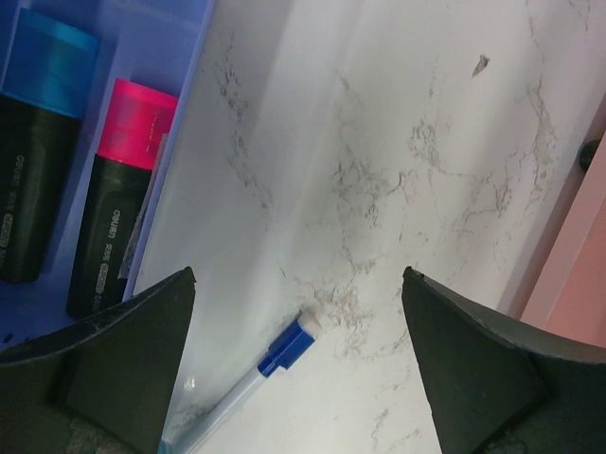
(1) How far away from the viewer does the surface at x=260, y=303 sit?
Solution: 20.0 cm.
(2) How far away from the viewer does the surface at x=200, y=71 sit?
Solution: 16.9 cm.
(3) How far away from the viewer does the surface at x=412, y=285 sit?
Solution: 13.5 cm.
